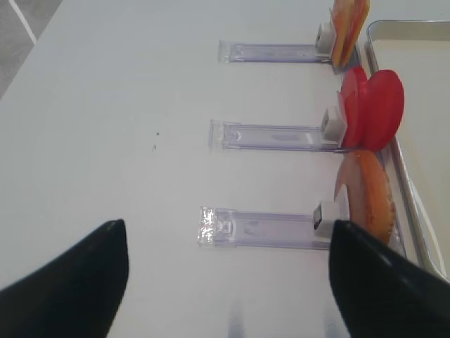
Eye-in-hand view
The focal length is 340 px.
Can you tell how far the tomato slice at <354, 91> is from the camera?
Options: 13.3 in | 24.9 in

13.3 in

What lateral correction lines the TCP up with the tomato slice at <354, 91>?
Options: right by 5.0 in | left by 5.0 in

right by 5.0 in

